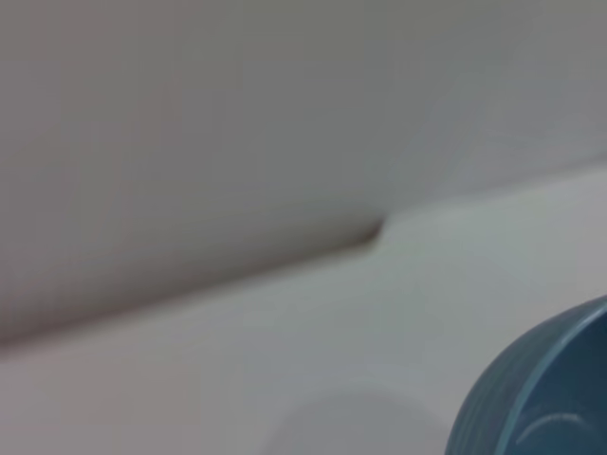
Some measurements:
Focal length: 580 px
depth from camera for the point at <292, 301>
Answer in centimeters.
about 39.2 cm
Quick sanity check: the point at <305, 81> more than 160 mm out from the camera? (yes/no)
yes
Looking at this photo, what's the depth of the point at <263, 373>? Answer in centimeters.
about 34.0 cm
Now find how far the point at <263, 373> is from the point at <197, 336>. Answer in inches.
about 1.8 in
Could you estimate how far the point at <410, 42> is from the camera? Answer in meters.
about 0.349 m
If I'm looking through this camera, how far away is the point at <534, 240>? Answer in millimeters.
about 533 mm
